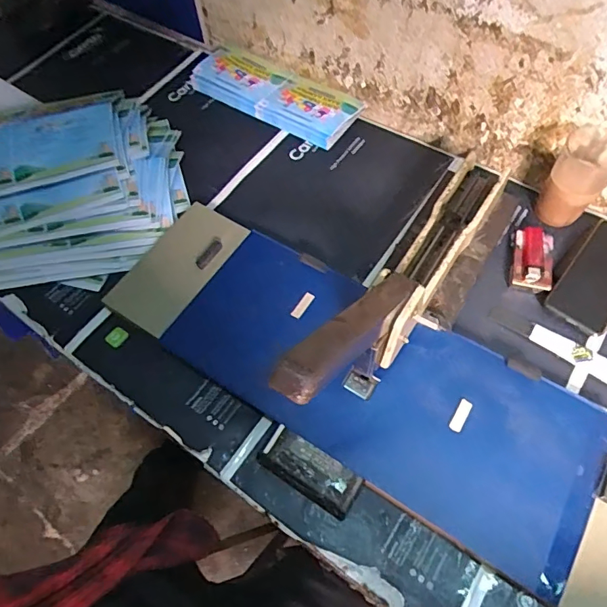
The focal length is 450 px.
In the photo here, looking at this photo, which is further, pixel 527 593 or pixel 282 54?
pixel 282 54

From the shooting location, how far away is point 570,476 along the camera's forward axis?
0.473 m

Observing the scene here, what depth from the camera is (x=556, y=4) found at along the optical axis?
20.78 inches

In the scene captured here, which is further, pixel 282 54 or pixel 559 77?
pixel 282 54

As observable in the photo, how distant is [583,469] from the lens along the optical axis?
1.563ft

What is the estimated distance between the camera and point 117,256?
26.91 inches

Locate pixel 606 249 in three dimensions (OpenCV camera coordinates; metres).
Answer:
(0.418, -0.074, 0.622)

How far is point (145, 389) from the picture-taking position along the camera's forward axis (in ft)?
1.913

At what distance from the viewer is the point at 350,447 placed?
51.4 centimetres

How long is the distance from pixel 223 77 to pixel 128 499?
1.088m

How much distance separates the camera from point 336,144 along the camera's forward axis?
0.776 m

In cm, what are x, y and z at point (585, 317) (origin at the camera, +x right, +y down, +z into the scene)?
(36.3, 1.8, 58.0)

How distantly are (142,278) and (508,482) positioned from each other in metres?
0.607

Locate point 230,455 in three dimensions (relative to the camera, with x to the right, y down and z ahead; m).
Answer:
(-0.087, 0.181, 0.536)

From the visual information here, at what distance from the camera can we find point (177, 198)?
740 mm

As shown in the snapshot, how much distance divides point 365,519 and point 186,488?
3.042 feet

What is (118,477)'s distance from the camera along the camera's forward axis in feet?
4.335

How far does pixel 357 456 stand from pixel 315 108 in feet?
1.919

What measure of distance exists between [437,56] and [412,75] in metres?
0.057

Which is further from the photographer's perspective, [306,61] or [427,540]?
[306,61]

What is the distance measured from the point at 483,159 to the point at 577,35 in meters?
0.225

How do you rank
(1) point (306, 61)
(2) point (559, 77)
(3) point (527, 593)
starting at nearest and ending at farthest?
1. (3) point (527, 593)
2. (2) point (559, 77)
3. (1) point (306, 61)

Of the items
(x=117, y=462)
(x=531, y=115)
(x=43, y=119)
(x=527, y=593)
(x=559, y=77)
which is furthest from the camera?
(x=117, y=462)
